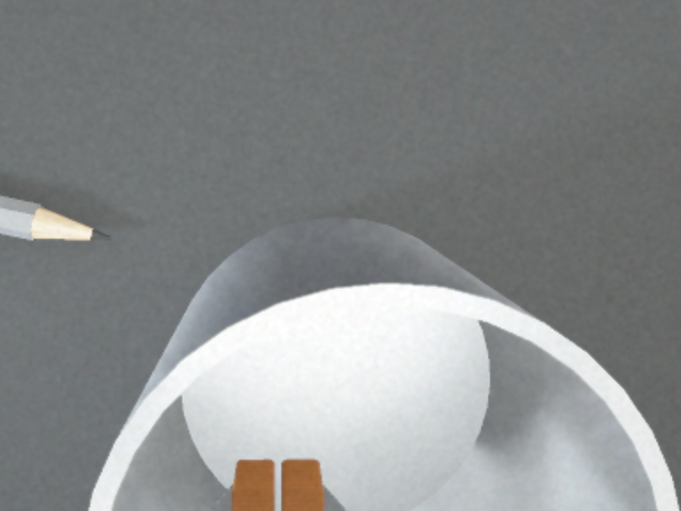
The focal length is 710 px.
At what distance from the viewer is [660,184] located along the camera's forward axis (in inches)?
7.55

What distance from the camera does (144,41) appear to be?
17.4 centimetres

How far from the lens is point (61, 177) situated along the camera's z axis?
0.177m

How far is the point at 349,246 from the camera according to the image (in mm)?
134

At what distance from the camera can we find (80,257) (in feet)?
0.594

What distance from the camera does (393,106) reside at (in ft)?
0.598

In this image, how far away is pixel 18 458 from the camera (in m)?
0.188

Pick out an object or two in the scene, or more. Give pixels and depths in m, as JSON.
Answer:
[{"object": "mug", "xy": [416, 449], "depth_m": 0.193}]

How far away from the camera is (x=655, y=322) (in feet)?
0.649
